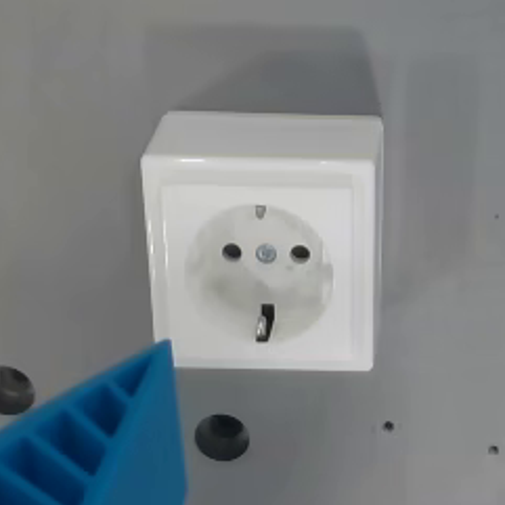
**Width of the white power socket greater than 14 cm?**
No.

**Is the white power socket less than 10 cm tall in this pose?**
Yes.

